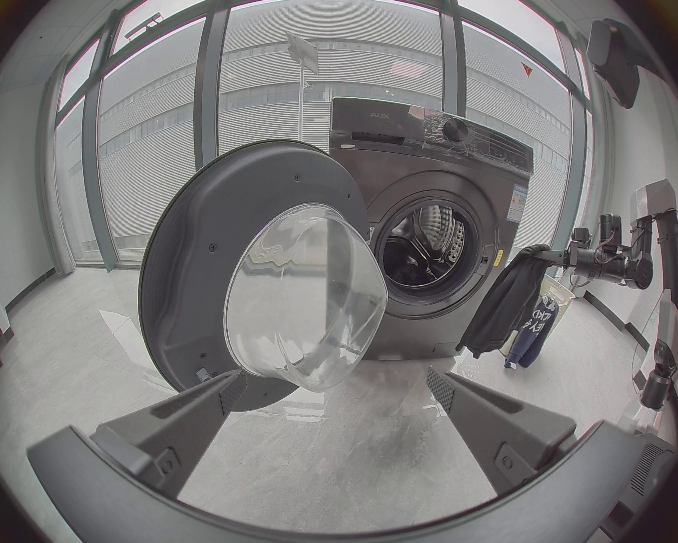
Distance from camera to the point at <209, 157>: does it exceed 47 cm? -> Yep
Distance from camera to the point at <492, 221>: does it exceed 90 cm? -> Nope
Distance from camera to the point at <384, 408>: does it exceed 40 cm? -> Yep
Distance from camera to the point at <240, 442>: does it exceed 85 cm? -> Nope
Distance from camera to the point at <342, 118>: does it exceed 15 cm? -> Yep
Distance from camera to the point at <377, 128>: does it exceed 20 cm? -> Yep
